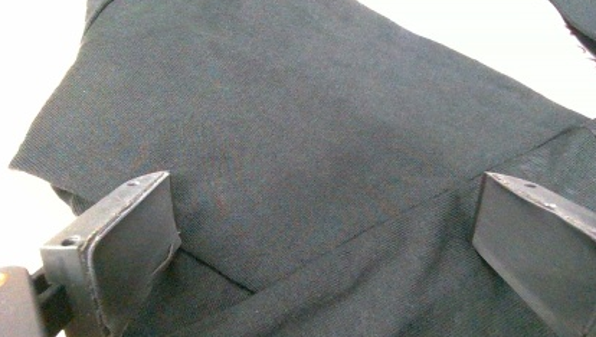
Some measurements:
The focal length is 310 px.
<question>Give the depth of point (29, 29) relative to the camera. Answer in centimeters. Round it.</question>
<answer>15 centimeters</answer>
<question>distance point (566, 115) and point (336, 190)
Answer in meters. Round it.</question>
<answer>0.12 meters</answer>
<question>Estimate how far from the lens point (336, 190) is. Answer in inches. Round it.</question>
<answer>4 inches</answer>
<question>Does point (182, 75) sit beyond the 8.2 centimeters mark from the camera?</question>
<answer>Yes</answer>
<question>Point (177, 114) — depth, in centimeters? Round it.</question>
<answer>10 centimeters</answer>
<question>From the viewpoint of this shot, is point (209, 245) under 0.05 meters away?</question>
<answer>No</answer>
